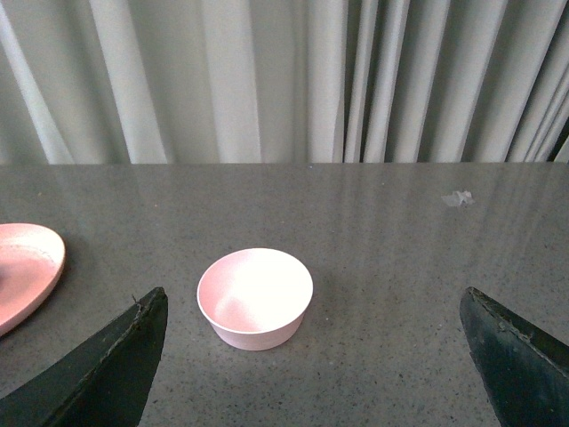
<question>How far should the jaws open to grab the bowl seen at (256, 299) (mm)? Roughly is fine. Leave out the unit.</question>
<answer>118</answer>
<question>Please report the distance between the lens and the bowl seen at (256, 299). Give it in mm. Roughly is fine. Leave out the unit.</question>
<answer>415</answer>
